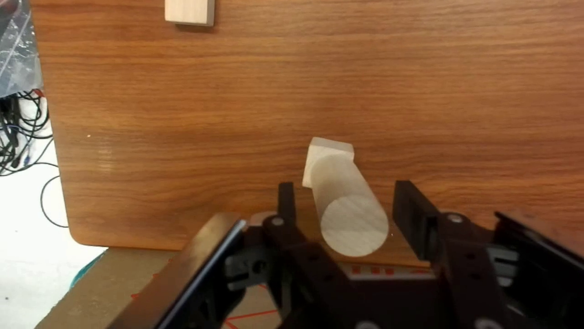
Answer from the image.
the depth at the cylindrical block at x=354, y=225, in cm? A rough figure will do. 15
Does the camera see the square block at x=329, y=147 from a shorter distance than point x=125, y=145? Yes.
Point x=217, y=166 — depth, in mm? 261
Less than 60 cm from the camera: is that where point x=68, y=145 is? Yes.
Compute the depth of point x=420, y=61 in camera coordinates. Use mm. 222
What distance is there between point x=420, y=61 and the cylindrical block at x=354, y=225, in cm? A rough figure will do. 13
